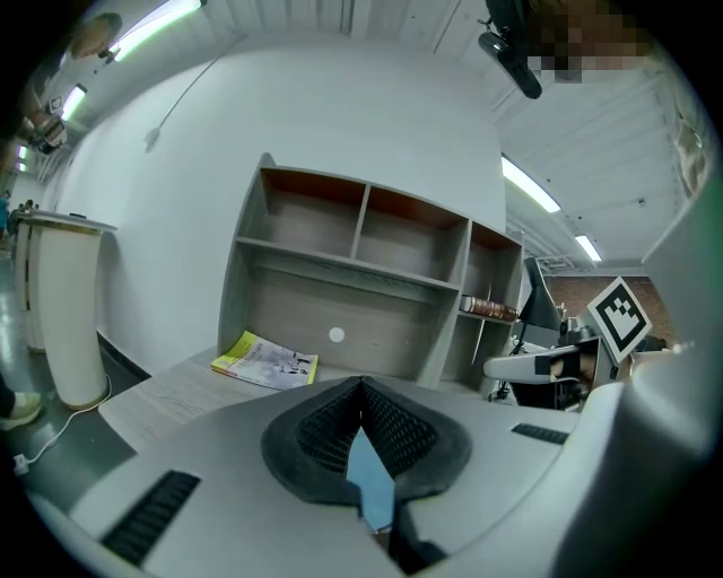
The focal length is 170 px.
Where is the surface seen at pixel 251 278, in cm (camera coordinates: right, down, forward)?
(-35.3, -3.8, 49.4)

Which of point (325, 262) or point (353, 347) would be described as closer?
point (325, 262)

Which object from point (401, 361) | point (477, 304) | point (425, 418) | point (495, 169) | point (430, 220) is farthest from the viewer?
point (495, 169)

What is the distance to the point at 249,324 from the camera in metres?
0.513

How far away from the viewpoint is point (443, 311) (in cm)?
49.6

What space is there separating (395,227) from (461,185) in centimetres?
39.6

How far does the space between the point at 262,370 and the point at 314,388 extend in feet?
1.326

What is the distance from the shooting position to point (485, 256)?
1.926 ft

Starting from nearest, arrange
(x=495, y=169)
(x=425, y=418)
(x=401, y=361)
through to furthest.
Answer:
(x=425, y=418) → (x=401, y=361) → (x=495, y=169)

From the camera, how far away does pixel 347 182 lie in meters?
0.411

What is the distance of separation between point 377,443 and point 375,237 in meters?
0.541

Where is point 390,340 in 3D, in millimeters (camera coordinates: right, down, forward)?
(100, 173, 566)

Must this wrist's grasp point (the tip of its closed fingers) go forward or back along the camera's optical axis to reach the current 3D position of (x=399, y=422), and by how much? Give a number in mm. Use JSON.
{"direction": "back", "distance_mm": 43}

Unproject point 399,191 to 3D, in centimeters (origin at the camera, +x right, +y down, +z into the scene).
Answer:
(10.3, -26.7, 41.5)

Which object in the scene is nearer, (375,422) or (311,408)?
(311,408)

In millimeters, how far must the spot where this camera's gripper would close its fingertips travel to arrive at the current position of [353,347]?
470

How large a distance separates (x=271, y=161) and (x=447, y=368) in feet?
3.117

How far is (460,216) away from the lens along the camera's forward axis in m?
0.436

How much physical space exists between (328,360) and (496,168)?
3.915 ft

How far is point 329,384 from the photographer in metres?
0.097

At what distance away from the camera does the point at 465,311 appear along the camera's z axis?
1.419ft

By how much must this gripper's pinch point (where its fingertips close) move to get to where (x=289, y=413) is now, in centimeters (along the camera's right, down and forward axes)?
(-3.7, -0.3, -5.3)

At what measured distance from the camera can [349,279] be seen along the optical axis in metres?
0.526

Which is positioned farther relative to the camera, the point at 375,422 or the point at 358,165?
the point at 358,165

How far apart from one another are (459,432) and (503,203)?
994 millimetres

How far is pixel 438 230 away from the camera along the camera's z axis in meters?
0.566

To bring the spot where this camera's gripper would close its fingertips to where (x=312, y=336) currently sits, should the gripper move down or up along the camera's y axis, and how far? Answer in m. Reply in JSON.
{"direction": "down", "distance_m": 0.103}
